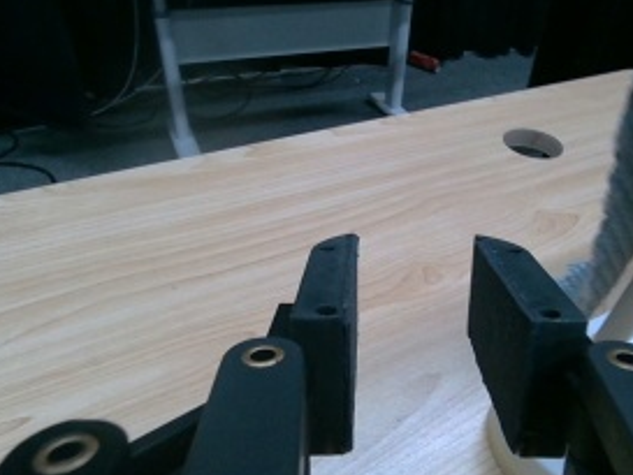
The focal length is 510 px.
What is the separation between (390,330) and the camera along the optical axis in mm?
255

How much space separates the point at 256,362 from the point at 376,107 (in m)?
1.876

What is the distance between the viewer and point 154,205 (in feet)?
1.099

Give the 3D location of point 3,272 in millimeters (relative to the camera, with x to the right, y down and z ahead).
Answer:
(-167, 19, 287)

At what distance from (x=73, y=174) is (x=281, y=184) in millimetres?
1322

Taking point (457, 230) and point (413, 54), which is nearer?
point (457, 230)

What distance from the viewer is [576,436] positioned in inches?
2.70

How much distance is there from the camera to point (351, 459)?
0.666 ft

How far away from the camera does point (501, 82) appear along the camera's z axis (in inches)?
83.95

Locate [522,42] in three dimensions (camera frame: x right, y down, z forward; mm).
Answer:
(1014, -956, 2395)

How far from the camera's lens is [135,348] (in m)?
0.248

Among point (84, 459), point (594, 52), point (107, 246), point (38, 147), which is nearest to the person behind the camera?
point (84, 459)

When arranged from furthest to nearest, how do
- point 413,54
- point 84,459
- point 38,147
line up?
point 413,54 → point 38,147 → point 84,459

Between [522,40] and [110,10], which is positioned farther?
[522,40]

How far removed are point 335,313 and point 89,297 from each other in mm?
231

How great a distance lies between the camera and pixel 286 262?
294mm

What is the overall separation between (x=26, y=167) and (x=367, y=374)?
60.87 inches

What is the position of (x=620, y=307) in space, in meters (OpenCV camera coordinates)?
(0.085, 0.019, 0.132)

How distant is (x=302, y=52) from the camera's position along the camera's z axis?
1625 millimetres

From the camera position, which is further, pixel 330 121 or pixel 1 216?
pixel 330 121

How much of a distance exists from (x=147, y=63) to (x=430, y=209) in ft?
5.565

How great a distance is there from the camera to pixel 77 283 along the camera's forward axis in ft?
0.922
